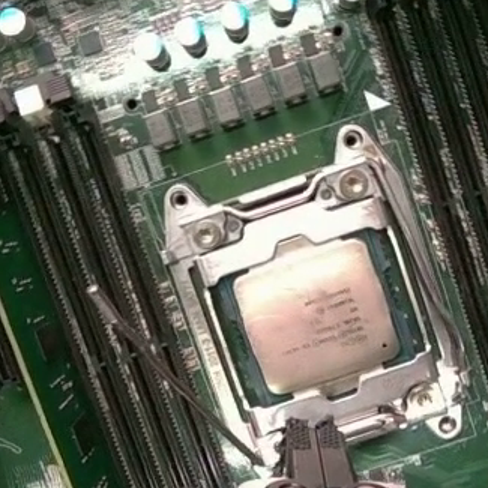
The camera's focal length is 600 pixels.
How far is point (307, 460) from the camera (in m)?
0.14
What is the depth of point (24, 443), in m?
0.19
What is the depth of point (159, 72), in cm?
18.1
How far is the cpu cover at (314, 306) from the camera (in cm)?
18.4
